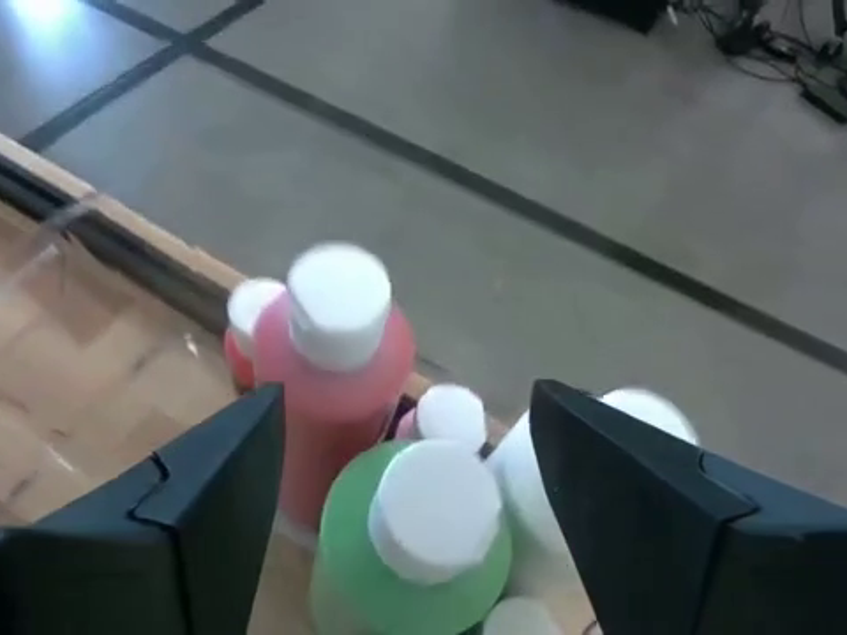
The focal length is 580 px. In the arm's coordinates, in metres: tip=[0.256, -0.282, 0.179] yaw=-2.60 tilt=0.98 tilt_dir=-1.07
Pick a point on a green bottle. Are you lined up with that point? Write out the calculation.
Green bottle: pixel (406, 528)
Where the gripper would land, going straight down: (409, 452)
Error right in the picture: about 0.000 m
Error up in the picture: about -0.016 m
Picture right, in the arm's axes = (cos(yaw), sin(yaw)) = (cos(-2.60), sin(-2.60)) = (-0.857, -0.516)
Picture up, in the arm's axes = (-sin(yaw), cos(yaw)) = (0.516, -0.857)
Move = error right * picture right + error up * picture up = 0.000 * (-0.857, -0.516) + (-0.016) * (0.516, -0.857) = (-0.008, 0.014) m
Target = tip + move = (0.256, -0.282) + (-0.008, 0.014) = (0.248, -0.268) m
Distance to move = sqrt((-0.008)^2 + 0.014^2) = 0.016 m
Lined up (within 0.02 m)? 0.016 < 0.02, so yes
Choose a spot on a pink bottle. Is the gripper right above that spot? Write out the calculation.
Pink bottle: pixel (332, 360)
Where the gripper would land, going straight down: (409, 452)
Error right in the picture: about -0.018 m
Error up in the picture: about 0.031 m
Picture right, in the arm's axes = (cos(yaw), sin(yaw)) = (cos(-2.60), sin(-2.60)) = (-0.857, -0.516)
Picture up, in the arm's axes = (-sin(yaw), cos(yaw)) = (0.516, -0.857)
Move = error right * picture right + error up * picture up = -0.018 * (-0.857, -0.516) + 0.031 * (0.516, -0.857) = (0.031, -0.017) m
Target = tip + move = (0.256, -0.282) + (0.031, -0.017) = (0.287, -0.299) m
Distance to move = sqrt(0.031^2 + (-0.017)^2) = 0.035 m
Lined up (within 0.02 m)? 0.035 >= 0.02, so no
